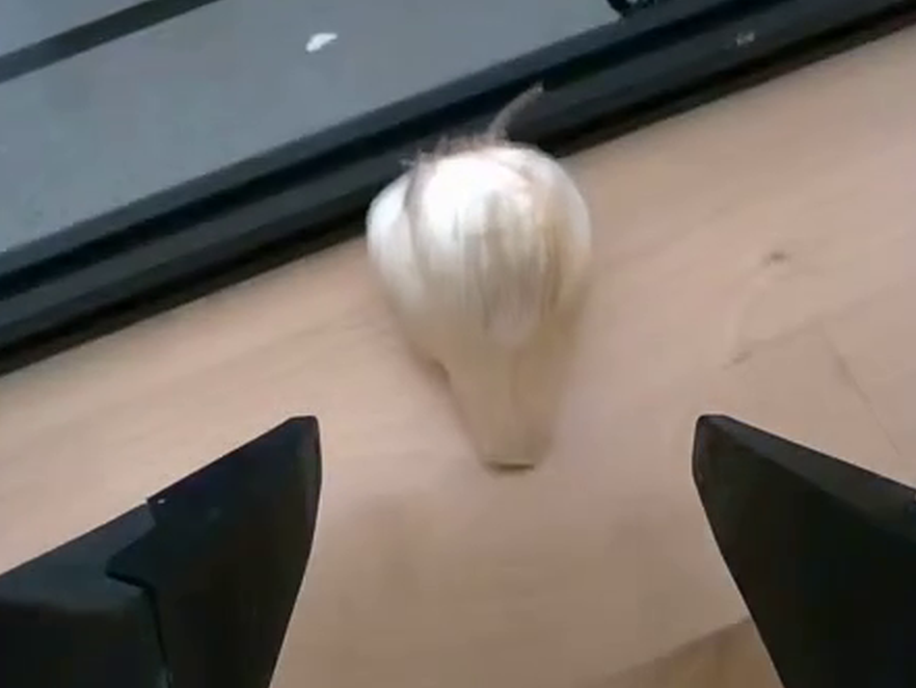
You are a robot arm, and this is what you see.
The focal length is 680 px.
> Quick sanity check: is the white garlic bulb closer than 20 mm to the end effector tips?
No.
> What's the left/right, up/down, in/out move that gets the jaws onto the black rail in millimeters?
91 to the left; 18 up; 52 forward
